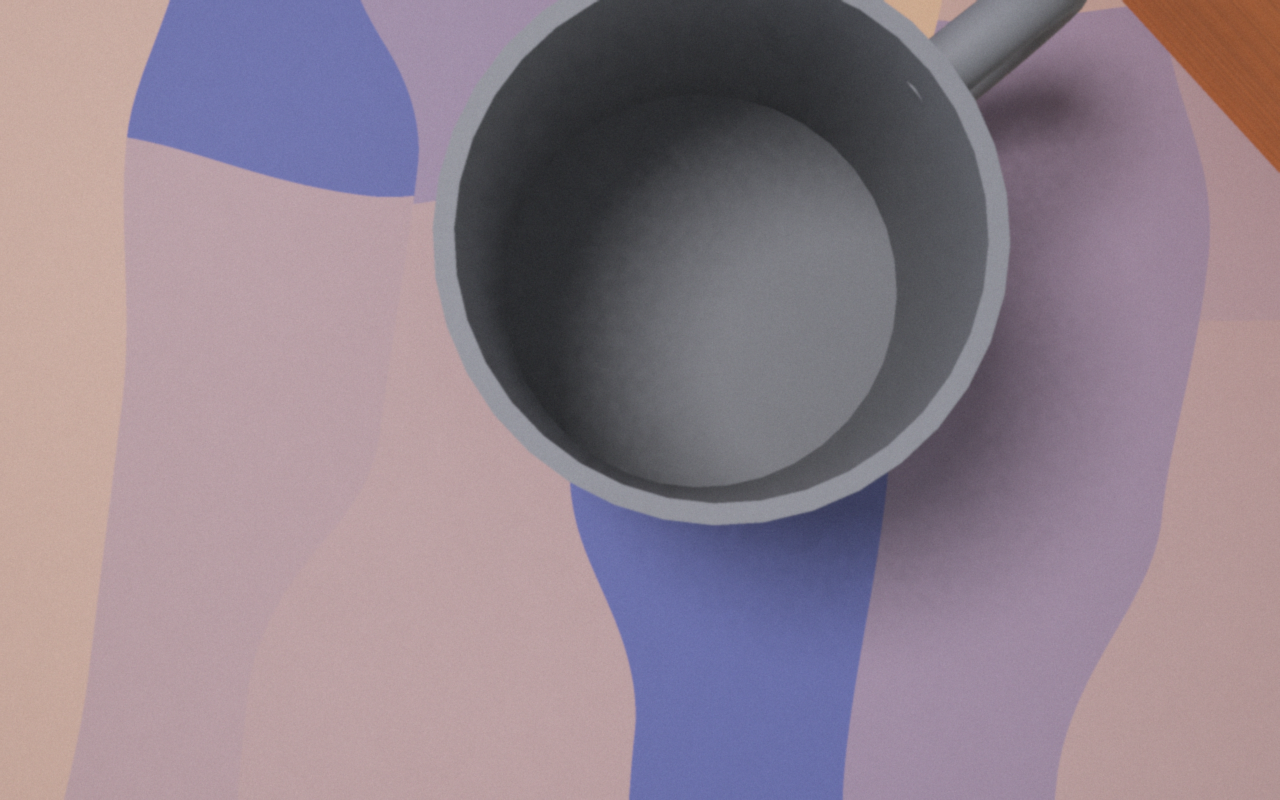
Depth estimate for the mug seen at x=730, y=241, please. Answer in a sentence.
The mug seen at x=730, y=241 lies at roughly 10.9 inches from the camera.

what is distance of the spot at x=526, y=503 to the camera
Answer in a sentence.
From where the picture was taken, the spot at x=526, y=503 is about 11.0 inches away.

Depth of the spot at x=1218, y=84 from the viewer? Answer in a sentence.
The spot at x=1218, y=84 has a depth from the camera of 10.8 inches.

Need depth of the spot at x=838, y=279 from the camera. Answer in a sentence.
The camera's distance to the spot at x=838, y=279 comes out to 10.9 inches.

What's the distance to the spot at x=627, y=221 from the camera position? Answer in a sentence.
Looking through the camera, the spot at x=627, y=221 is about 10.9 inches away.

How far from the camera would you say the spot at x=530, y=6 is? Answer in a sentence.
From where the picture was taken, the spot at x=530, y=6 is about 11.1 inches away.

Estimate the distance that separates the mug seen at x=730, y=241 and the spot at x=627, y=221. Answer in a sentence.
A straight line from the mug seen at x=730, y=241 to the spot at x=627, y=221 would be 0.8 inches long.

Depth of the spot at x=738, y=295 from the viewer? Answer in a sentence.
The camera's distance to the spot at x=738, y=295 comes out to 10.9 inches.

